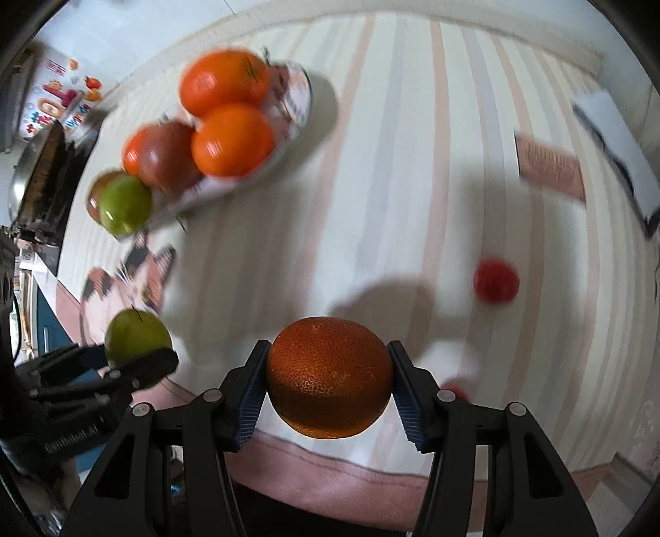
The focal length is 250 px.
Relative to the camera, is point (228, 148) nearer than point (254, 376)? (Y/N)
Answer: N
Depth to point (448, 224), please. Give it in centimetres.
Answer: 15.3cm
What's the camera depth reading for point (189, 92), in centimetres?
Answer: 14.2cm
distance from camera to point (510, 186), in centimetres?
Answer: 14.3cm
